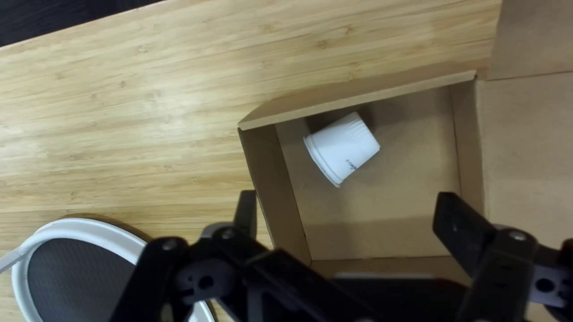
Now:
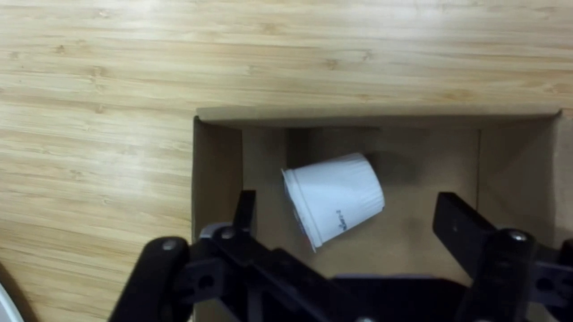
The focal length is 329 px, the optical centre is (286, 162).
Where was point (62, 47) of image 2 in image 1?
[123, 82]
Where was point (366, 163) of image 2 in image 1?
[361, 121]
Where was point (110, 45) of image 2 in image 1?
[156, 72]
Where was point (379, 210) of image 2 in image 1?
[378, 150]
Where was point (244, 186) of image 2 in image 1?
[284, 149]
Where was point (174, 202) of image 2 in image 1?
[240, 171]
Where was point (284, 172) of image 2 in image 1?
[305, 140]
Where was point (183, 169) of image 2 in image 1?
[239, 148]
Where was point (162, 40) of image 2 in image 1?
[192, 59]
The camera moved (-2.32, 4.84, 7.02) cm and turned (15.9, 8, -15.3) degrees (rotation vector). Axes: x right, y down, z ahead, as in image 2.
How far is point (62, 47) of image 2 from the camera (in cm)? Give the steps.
In image 1: (123, 82)
Lens distortion: small
With the camera's turn undone = (123, 82) rotated by (-15.9, -8, 15.3) degrees = (88, 124)
Disparity in y = 124 - 47 = 77 px
Pixels from centre = 124 - 162 = -38 px
Depth = (focal length · move down - pixels from centre · move ahead) / disparity = (329 · 4.84 - (-38) · 7.02) / 77 = (1592.36 - (-266.76)) / 77 = 1859.12 / 77 = 24.1 cm
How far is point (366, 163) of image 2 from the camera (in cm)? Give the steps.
In image 1: (361, 121)
Lens distortion: small
With the camera's turn undone = (361, 121) rotated by (-15.9, -8, 15.3) degrees = (311, 227)
Disparity in y = 227 - 163 = 64 px
Pixels from centre = 227 - 162 = 65 px
Depth = (focal length · move down - pixels from centre · move ahead) / disparity = (329 · 4.84 - 65 · 7.02) / 64 = (1592.36 - 456.3) / 64 = 1136.06 / 64 = 17.8 cm
